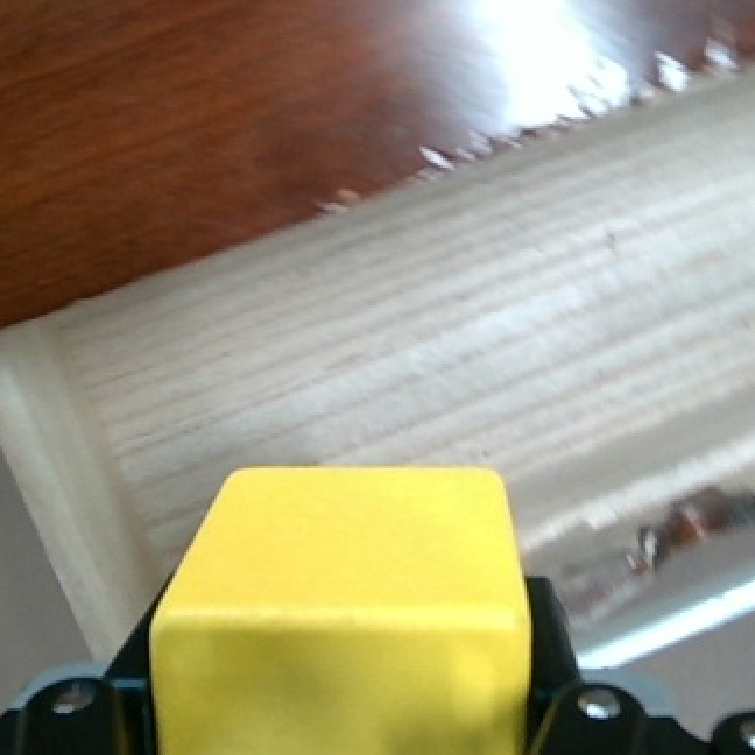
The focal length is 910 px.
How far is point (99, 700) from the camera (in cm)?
11.4
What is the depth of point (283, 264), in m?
0.279
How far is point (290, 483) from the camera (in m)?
0.157
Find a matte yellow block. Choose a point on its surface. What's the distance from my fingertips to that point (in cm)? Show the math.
Where the fingertips would meet: at (365, 625), depth ≈ 16.4 cm
Matte yellow block: at (339, 637), depth ≈ 11.6 cm
Ahead = object depth − fingertip depth = 11.6 − 16.4 = -4.8 cm
Right of the fingertips ≈ 0.0 cm
Down from the fingertips ≈ -1.6 cm
Total distance = √(ahead² + right² + down²) = √((-4.8)² + 0.0² + (-1.6)²) = 5.1 cm
